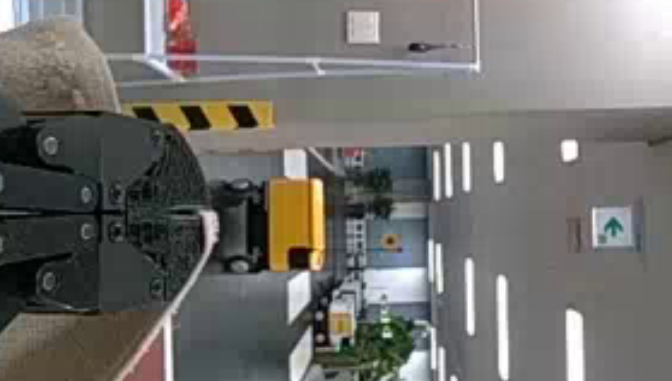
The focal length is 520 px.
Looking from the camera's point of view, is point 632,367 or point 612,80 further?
point 632,367

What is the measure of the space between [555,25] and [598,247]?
1.432 metres

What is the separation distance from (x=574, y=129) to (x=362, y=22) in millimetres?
1093

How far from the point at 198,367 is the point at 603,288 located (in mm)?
2755

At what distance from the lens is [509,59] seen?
197.7cm

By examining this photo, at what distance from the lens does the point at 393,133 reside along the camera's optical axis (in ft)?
7.868

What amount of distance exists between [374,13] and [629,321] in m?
2.357

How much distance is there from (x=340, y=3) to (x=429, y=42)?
380mm

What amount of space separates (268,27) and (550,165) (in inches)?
125.06

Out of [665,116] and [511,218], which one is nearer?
[665,116]

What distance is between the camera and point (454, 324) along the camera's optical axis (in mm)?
8692

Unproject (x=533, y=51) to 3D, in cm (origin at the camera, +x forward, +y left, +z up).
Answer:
(197.0, -76.4, 53.5)

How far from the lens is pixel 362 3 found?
206.5 cm

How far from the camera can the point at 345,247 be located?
9.987 meters

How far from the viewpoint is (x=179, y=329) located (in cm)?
321.5

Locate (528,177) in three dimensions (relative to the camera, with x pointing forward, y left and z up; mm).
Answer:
(5041, -1919, 132)

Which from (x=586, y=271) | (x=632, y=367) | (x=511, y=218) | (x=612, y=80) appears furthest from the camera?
(x=511, y=218)

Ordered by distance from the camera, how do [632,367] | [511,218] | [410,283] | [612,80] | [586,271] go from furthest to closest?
1. [410,283]
2. [511,218]
3. [586,271]
4. [632,367]
5. [612,80]

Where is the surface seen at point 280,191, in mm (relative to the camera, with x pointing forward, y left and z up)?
(4157, 422, -13)

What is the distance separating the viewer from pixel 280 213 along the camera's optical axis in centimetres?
411.4

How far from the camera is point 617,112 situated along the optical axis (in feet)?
6.522

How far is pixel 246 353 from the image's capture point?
4.719m

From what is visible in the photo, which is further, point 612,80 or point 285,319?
point 285,319
